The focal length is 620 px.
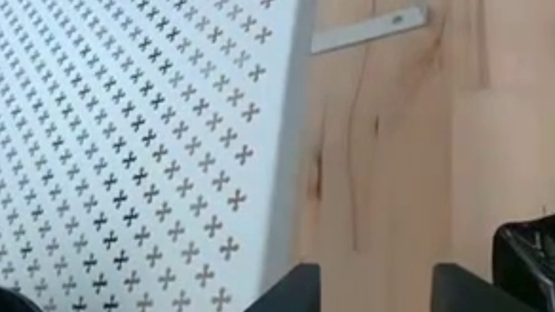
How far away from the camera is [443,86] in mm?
340

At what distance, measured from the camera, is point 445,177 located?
0.313 meters

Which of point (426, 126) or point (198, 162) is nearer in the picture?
point (198, 162)

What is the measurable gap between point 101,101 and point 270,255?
0.398 ft

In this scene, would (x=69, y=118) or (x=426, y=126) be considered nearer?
(x=69, y=118)

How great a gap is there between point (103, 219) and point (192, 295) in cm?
6.0

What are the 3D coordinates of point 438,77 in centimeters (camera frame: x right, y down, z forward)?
(9.1, -4.4, 34.6)

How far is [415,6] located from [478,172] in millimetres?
123

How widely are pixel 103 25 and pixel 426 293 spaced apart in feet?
0.648

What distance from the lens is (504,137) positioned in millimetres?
305

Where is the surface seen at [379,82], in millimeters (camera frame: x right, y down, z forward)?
(61, -43, 367)

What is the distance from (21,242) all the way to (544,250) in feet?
0.698

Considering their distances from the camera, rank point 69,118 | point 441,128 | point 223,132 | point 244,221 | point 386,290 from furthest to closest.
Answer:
1. point 441,128
2. point 386,290
3. point 69,118
4. point 223,132
5. point 244,221

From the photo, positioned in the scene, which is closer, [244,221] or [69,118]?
[244,221]

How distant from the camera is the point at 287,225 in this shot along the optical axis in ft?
0.625

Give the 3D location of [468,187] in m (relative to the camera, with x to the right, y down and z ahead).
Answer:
(0.097, 0.016, 0.304)

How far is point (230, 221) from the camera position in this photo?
0.193 meters

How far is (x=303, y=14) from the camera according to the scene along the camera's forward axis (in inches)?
8.79

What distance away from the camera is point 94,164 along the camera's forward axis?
0.249 meters

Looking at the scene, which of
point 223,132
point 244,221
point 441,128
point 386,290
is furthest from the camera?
point 441,128

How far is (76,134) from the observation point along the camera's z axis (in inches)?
10.42

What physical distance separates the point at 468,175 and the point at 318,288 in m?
0.231

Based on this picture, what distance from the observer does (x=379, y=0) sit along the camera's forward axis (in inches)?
15.68
